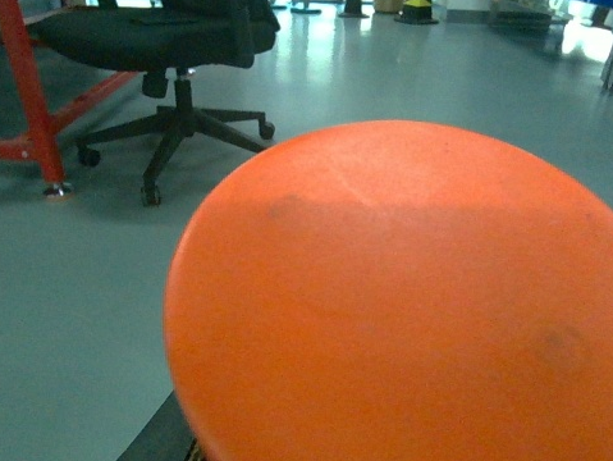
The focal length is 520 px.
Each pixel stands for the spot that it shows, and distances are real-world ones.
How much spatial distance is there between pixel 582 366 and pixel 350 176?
41mm

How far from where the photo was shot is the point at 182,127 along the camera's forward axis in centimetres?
151.9

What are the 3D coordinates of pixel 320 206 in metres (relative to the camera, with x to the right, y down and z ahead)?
(0.002, -0.004, 0.077)

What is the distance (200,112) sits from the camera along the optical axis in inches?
61.72

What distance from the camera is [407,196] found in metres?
0.077

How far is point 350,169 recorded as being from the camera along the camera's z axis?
80 mm

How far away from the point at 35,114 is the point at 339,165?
1.431m

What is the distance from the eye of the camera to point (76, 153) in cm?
169.4

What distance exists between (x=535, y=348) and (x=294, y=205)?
38 mm

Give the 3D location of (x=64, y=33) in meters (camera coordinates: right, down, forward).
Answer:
(-0.593, -0.483, 1.273)

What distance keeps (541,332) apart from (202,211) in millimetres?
52

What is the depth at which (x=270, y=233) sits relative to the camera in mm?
76

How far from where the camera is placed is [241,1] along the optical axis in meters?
1.233

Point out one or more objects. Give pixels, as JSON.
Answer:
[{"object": "orange round capacitor", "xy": [431, 315]}]

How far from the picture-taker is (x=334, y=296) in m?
0.070
